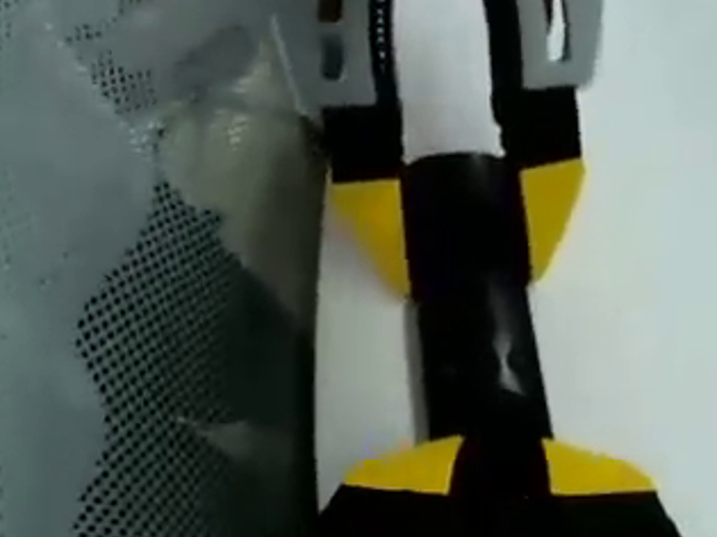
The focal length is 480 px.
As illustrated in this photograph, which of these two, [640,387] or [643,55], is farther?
[643,55]

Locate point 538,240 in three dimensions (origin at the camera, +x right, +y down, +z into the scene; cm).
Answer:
(5.5, -0.8, 14.1)

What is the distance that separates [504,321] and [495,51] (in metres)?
0.08

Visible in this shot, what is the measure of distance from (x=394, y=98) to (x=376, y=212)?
0.03m

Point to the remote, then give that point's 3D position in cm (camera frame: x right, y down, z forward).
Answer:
[472,351], at (3.2, 2.4, 13.4)

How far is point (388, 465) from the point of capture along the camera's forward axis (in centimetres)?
9.3

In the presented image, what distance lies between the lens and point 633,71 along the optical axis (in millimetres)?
195

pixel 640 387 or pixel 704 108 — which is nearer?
pixel 640 387

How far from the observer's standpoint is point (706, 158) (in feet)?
0.55

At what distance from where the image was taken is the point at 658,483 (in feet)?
0.41

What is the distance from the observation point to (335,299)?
0.18 m

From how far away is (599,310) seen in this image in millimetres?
153

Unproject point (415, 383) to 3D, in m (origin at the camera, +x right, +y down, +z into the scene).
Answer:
(0.018, 0.039, 0.158)

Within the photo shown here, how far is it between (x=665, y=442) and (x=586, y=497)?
82 mm

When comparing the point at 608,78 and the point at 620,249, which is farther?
the point at 608,78

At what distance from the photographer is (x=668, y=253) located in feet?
0.51

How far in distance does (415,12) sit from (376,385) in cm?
20.0

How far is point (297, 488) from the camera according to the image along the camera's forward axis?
167mm
